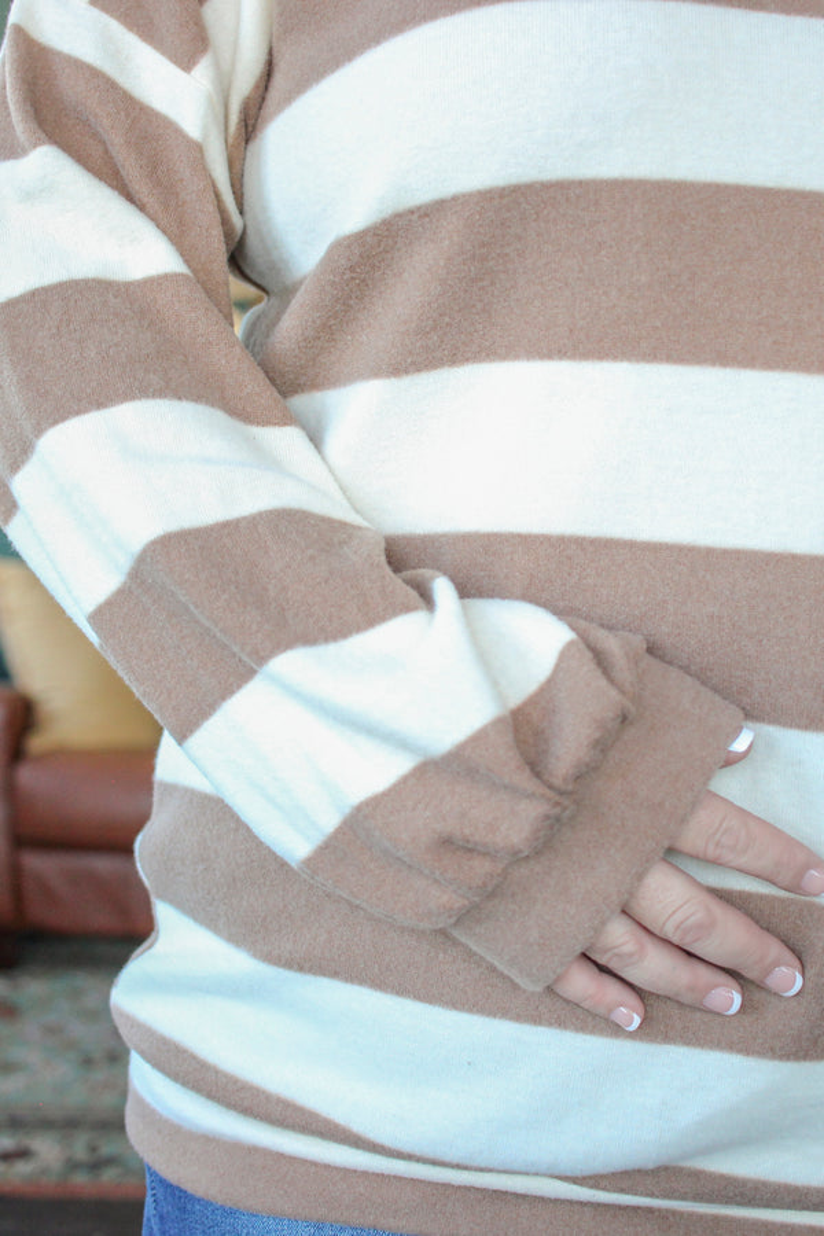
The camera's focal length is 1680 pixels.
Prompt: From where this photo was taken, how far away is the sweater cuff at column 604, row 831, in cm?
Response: Depth: 49.8 centimetres.

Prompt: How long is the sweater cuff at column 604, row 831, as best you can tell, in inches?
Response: Approximately 4.1 inches.

